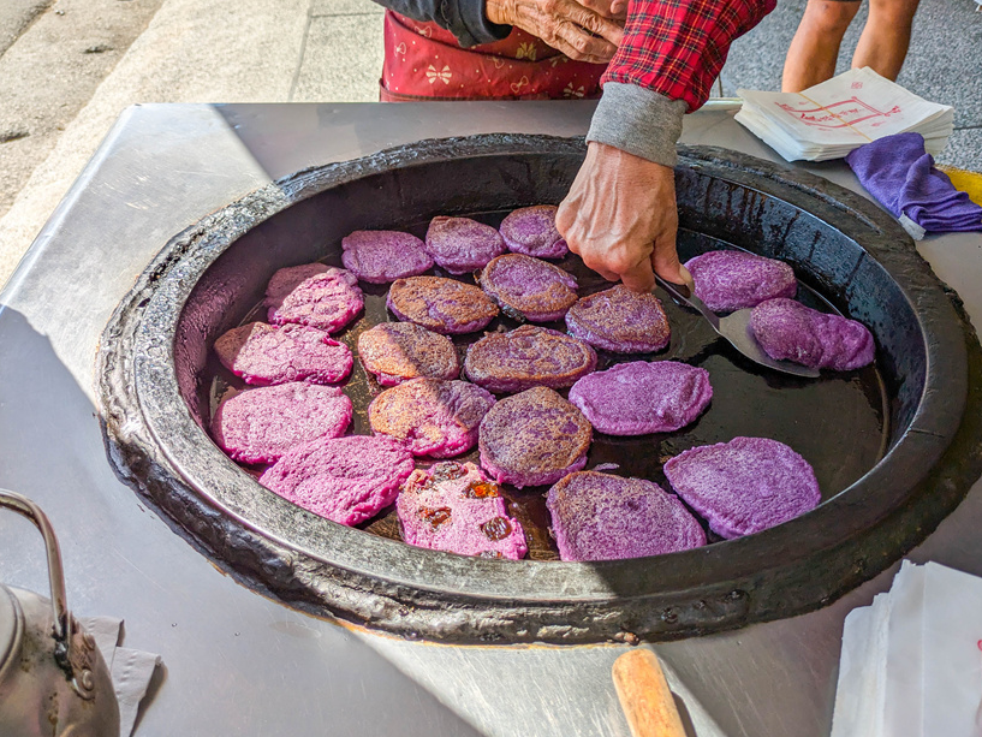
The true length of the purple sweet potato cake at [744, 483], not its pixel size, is 11 cm.
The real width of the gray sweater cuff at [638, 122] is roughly 7 cm.
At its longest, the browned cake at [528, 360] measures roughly 11 cm.
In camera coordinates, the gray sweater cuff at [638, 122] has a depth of 77 cm.
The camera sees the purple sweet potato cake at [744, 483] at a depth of 71 cm.
